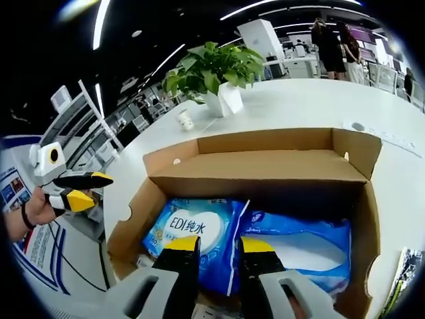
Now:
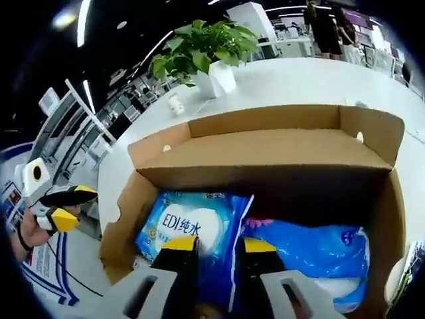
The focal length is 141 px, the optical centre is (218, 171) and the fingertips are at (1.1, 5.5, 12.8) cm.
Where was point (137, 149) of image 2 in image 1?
[150, 159]
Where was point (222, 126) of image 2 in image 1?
[228, 145]
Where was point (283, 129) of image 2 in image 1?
[281, 149]
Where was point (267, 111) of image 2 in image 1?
[269, 134]
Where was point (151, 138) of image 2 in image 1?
[162, 151]
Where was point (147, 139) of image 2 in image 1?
[159, 152]
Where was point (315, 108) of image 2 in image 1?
[311, 131]
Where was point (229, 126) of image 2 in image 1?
[235, 145]
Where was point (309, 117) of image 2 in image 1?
[306, 139]
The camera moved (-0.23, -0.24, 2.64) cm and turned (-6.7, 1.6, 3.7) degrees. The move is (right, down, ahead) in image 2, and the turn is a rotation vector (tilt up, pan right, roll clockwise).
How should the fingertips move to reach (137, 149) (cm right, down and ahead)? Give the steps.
In image 1: (150, 159)
Lens distortion: too large to triangulate
Estimated depth: about 19.8 cm
Right of the camera: about -13.1 cm
Down from the camera: about -3.6 cm
From the fingertips = (right, down, depth) - fingertips = (-13.1, -3.6, 19.8) - (1.1, 5.5, 12.8) = (-14.2, -9.1, 7.0) cm
Between the fingers? no
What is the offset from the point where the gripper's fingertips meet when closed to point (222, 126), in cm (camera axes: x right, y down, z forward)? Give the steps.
In image 1: (228, 145)
Lens distortion: small
With the camera's turn undone = (228, 145) rotated by (6.7, -1.6, -3.7) degrees = (222, 127)
Parallax in y = 127 - 126 = 1 px, too small to triangulate
Estimated depth: about 27.7 cm
Right of the camera: about 0.9 cm
Down from the camera: about -9.1 cm
From the fingertips = (right, down, depth) - fingertips = (0.9, -9.1, 27.7) - (1.1, 5.5, 12.8) = (-0.2, -14.6, 14.9) cm
Between the fingers? no
